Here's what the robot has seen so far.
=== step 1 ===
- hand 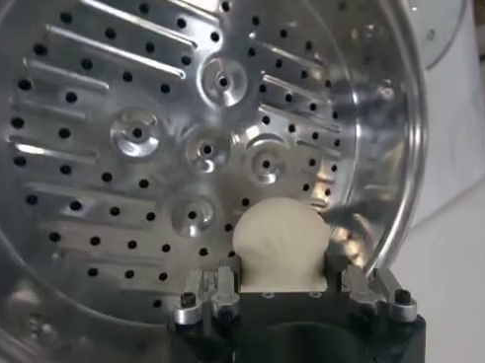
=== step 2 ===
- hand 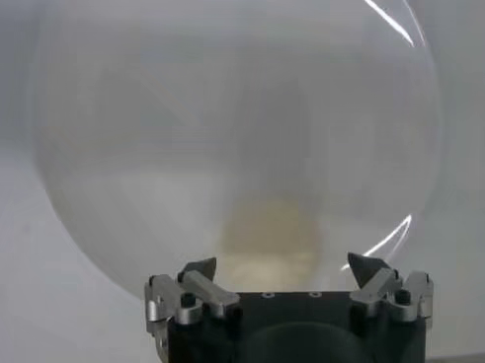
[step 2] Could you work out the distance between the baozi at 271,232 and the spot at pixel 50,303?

Roughly 18.3 cm in a straight line.

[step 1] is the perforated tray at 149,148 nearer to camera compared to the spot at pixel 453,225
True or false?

True

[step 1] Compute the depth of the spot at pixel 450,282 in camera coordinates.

The camera is 43.0 cm from the spot at pixel 450,282.

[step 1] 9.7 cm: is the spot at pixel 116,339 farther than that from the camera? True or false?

True

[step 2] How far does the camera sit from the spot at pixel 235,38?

Approximately 25.6 cm.

